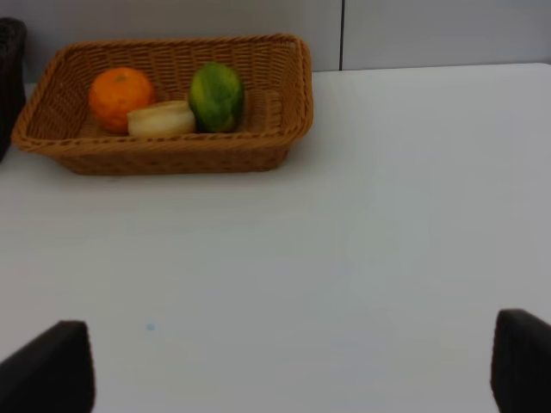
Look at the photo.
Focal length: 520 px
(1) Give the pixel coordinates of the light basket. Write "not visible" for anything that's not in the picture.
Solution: column 164, row 155
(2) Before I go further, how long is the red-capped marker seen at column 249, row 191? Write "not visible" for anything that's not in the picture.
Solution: not visible
